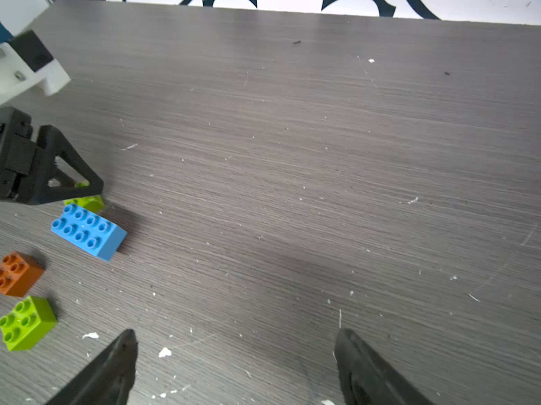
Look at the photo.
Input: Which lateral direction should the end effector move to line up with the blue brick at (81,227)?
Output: Left
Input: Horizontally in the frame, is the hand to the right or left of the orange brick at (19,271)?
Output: Right
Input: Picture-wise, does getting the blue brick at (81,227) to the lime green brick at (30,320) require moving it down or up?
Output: Down
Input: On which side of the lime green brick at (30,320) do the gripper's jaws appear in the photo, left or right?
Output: Right
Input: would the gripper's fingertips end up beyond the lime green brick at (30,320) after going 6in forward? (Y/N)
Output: Y
